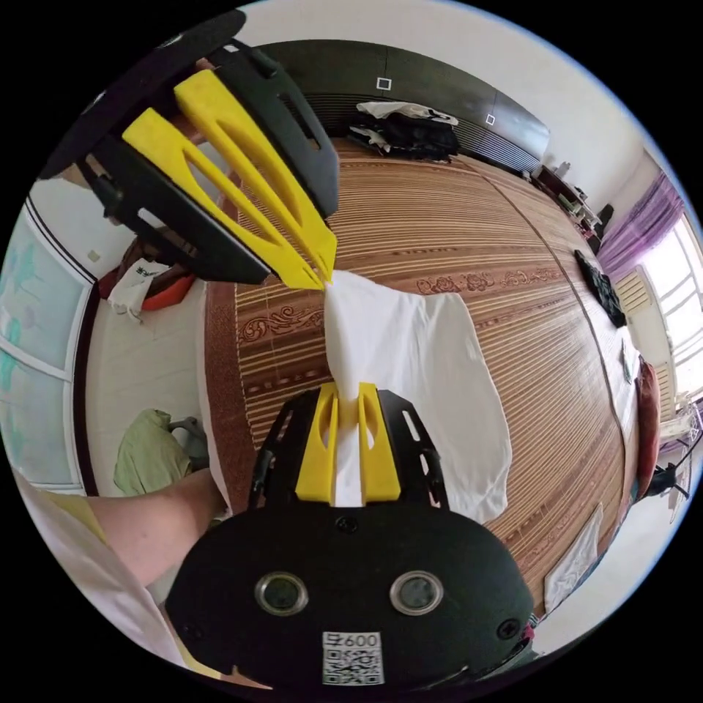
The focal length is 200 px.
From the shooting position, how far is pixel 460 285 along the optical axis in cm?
35.8

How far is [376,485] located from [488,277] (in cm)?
48.9

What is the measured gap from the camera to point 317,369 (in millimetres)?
287

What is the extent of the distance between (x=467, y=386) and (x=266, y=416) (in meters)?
0.30

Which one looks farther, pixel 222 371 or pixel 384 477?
pixel 222 371

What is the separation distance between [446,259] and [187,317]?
1.17 m

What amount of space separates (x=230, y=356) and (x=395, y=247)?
1.176ft

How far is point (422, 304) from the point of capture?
0.32 meters

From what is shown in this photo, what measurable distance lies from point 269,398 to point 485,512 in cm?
39.6

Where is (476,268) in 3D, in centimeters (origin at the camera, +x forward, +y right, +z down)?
(37.9, 27.5, -20.4)

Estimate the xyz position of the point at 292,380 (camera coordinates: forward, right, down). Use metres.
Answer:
(0.279, -0.084, 0.027)

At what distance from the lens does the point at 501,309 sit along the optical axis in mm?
354

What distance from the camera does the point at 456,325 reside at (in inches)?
12.67

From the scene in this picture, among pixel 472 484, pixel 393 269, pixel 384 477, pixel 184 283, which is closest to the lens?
pixel 384 477

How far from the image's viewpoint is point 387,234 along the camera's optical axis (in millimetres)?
377

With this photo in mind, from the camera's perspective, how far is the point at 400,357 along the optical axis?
29.6 centimetres

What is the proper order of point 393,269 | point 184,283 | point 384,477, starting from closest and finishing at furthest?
point 384,477 < point 393,269 < point 184,283

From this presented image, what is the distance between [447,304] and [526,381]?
22.1 centimetres

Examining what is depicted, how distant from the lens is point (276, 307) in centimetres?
30.7

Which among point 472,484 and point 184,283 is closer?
point 472,484

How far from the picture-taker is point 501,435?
279 mm

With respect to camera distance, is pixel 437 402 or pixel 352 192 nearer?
pixel 437 402

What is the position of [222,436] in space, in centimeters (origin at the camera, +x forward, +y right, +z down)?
(24.7, -18.4, 10.8)
